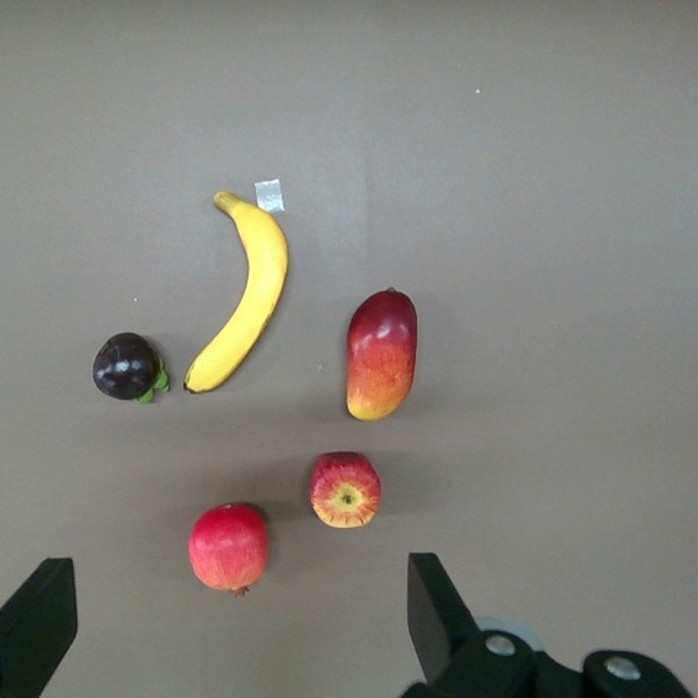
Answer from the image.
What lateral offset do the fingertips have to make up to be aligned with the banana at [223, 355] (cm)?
4.4 cm to the left
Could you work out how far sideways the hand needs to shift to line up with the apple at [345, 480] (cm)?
6.8 cm to the right
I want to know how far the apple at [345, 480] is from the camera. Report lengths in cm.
50.7 cm
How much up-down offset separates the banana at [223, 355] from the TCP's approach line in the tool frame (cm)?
3.0 cm up
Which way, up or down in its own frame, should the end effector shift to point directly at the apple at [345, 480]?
down
